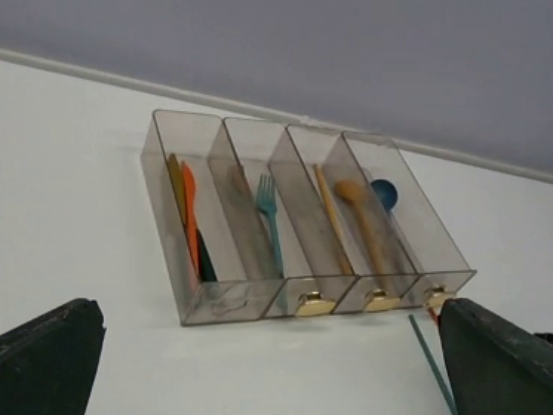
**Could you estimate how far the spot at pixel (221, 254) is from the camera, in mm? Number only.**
580

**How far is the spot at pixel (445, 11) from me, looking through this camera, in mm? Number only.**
743

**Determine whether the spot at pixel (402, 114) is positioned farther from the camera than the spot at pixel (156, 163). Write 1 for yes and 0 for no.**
1

